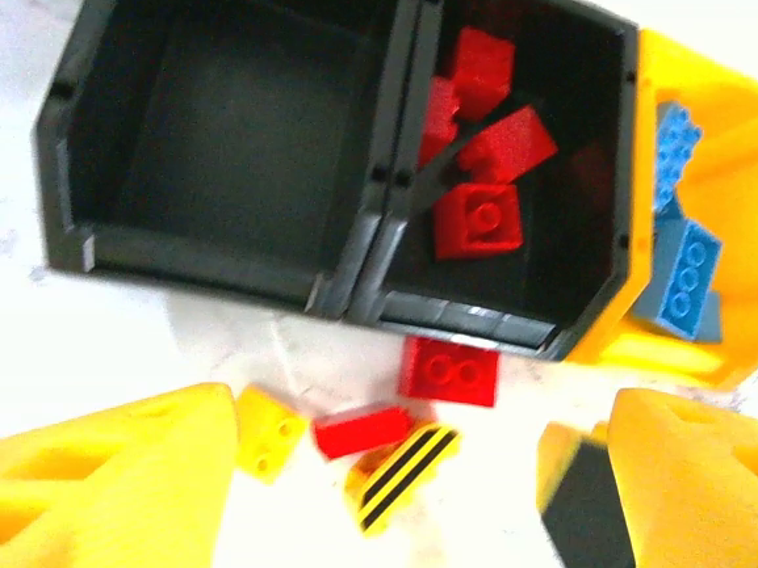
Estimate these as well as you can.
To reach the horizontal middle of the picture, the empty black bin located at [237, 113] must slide right.
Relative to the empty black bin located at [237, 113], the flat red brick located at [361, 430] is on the right in the image.
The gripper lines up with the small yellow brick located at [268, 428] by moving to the left.
